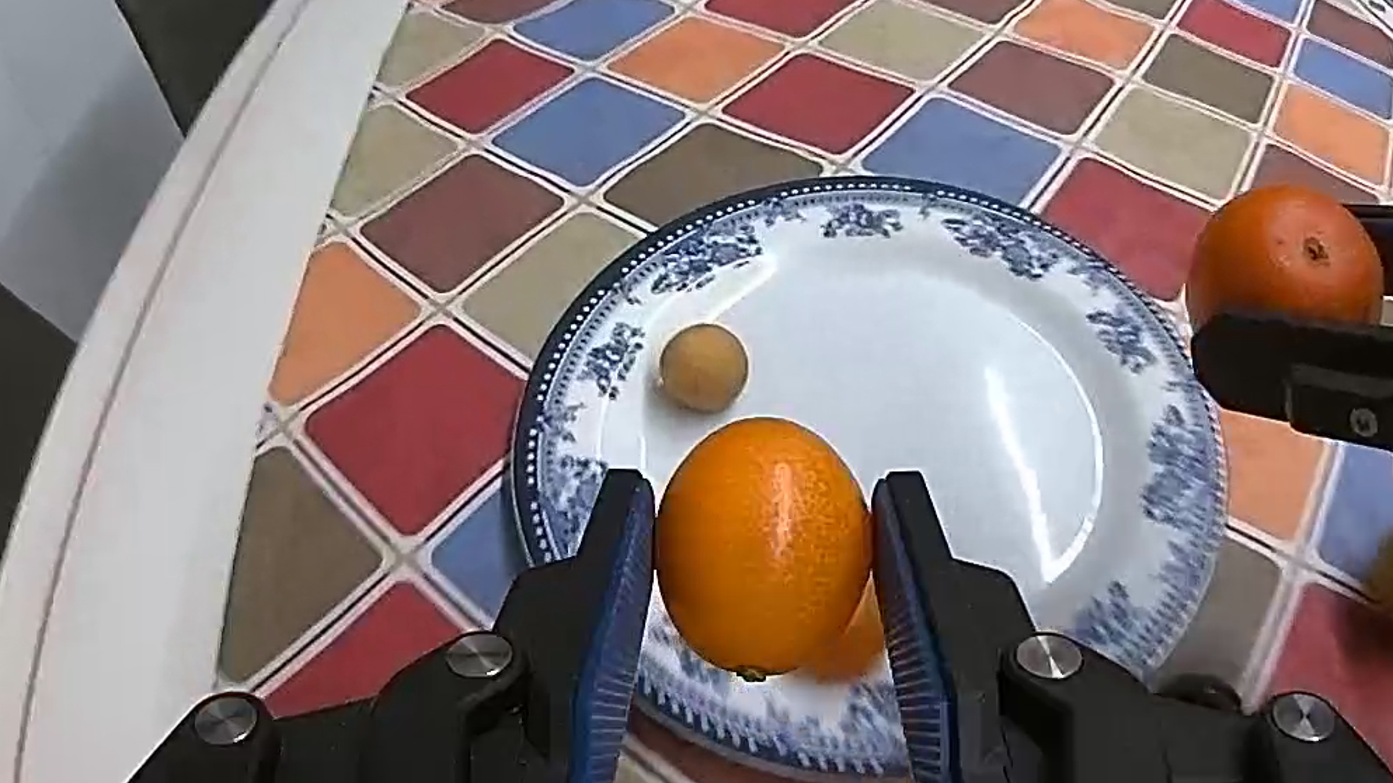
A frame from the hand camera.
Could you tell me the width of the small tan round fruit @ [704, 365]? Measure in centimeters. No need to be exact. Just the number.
3
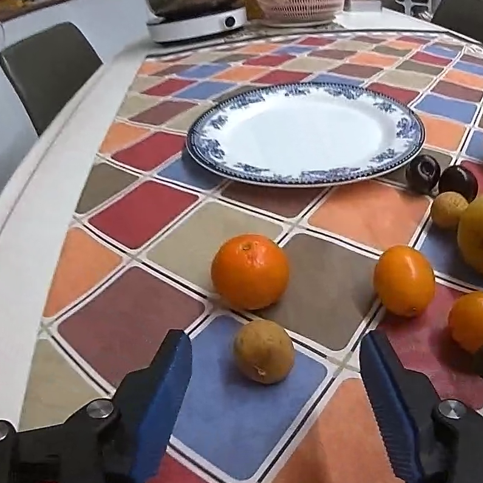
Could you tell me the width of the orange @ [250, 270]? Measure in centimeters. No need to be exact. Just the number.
4
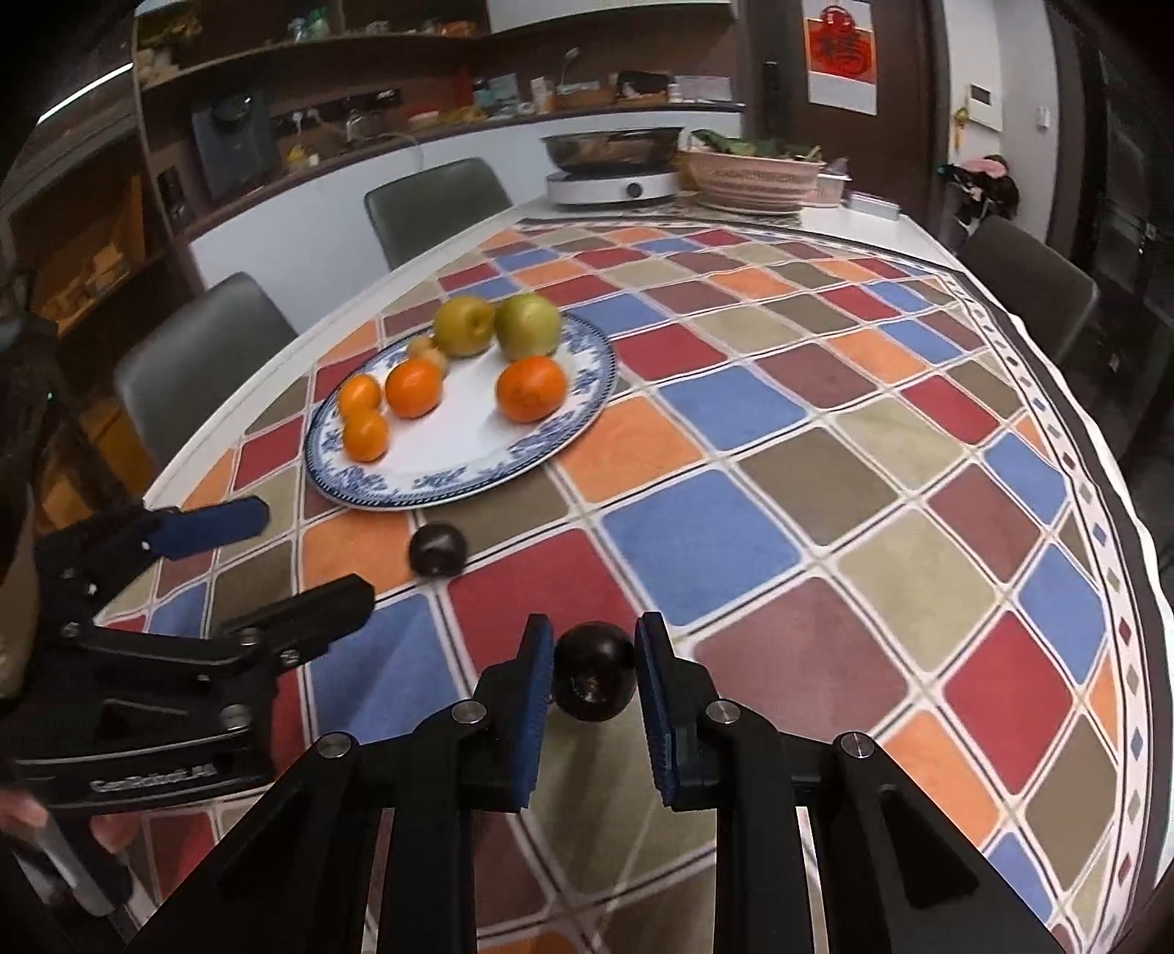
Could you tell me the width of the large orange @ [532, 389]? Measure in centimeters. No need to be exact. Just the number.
4
